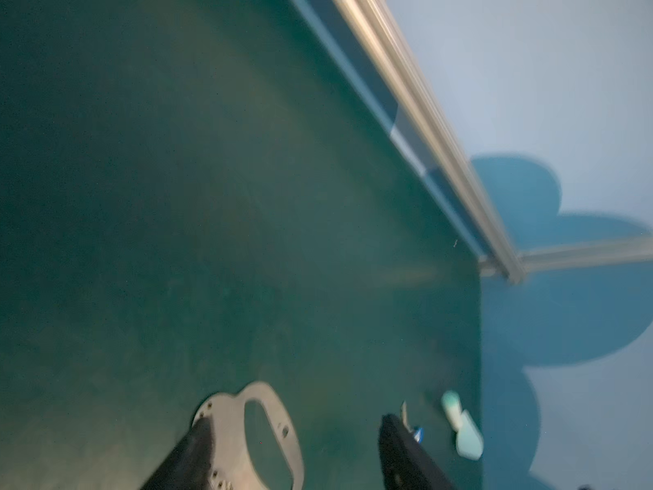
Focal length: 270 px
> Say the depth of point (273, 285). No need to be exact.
27 cm
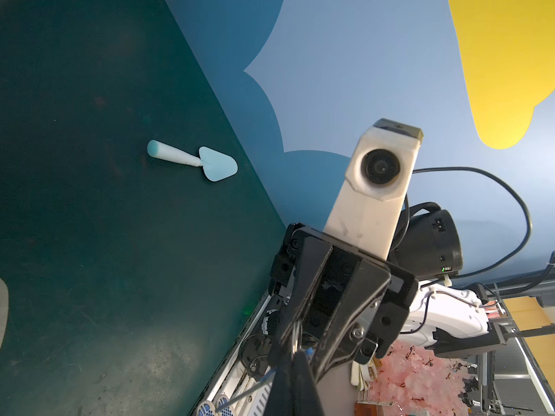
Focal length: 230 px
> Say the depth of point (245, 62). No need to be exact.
62 cm
